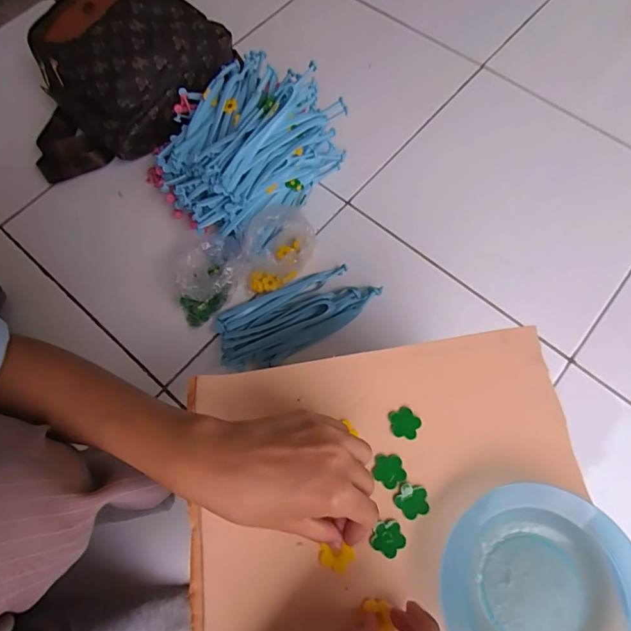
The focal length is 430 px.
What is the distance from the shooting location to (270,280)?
24.36 inches

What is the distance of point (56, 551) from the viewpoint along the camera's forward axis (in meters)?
0.218

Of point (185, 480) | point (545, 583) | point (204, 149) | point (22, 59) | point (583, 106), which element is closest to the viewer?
point (185, 480)

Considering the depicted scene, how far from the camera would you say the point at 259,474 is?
24.2 cm

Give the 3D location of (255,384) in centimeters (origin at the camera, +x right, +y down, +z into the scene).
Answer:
(-4.8, 5.5, 34.1)

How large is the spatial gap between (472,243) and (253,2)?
80.1cm

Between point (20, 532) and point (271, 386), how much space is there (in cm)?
18.1

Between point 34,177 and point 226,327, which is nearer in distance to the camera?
point 226,327

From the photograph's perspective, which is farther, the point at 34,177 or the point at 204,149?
the point at 34,177

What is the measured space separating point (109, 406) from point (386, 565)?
0.705 ft

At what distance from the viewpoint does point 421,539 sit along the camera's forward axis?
0.304 meters

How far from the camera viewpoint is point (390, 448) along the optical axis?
32.7 centimetres

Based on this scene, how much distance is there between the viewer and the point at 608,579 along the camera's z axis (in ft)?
0.952

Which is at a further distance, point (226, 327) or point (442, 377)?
point (226, 327)

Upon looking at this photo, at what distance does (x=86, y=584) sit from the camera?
1.567ft

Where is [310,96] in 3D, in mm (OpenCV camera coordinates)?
(-8, -304, 594)

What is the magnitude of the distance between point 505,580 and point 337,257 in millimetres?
463

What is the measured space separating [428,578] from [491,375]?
0.152 meters

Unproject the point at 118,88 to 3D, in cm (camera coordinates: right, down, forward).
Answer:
(-28.2, -32.5, 60.1)

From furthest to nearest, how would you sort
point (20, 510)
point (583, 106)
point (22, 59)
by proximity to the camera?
point (583, 106), point (22, 59), point (20, 510)

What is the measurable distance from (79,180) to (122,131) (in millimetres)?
121

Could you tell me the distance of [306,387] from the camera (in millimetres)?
340

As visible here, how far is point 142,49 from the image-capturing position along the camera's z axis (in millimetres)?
599
